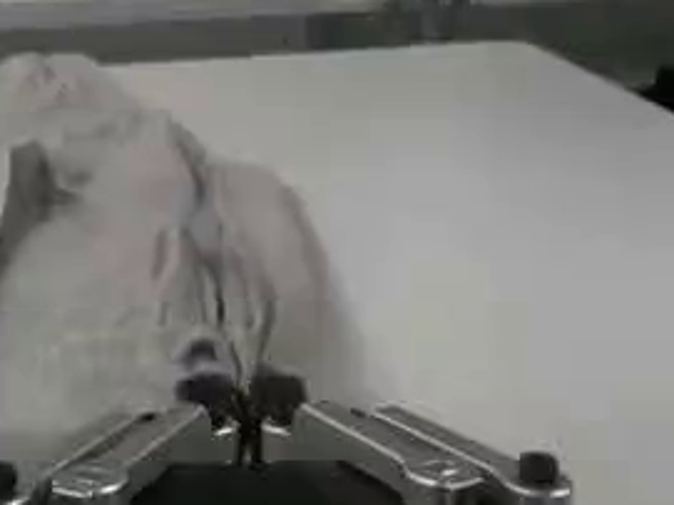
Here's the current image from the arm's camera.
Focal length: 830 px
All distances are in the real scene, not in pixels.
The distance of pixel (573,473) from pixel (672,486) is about 2.6 cm.
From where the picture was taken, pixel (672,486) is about 24.4 cm away.
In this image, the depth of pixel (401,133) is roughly 47.7 cm.
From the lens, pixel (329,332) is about 29.9 cm away.
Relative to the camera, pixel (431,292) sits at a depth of 32.8 cm.
